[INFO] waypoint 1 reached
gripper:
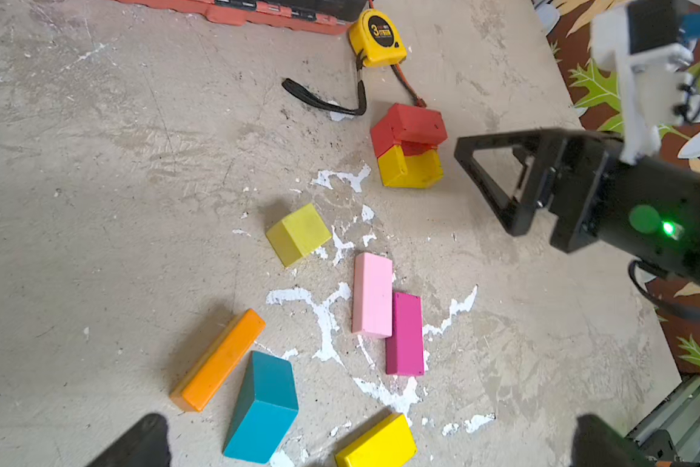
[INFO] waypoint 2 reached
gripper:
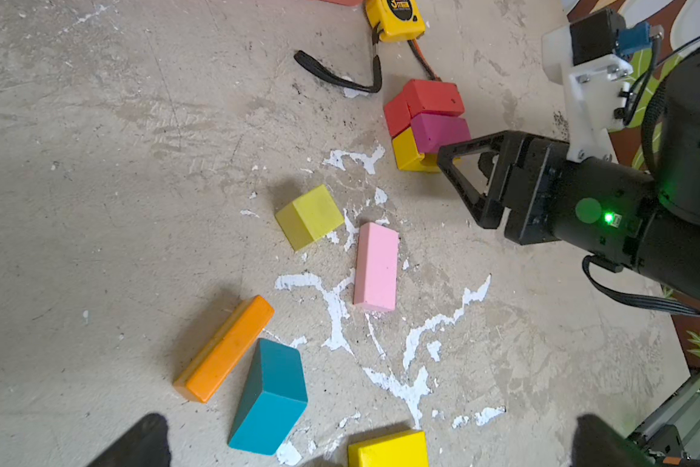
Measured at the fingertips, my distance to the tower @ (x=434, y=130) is 29.0cm.
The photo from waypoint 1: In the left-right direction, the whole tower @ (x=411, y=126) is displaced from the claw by 4.2cm right.
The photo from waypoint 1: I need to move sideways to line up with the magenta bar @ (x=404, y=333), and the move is 3.0cm right.
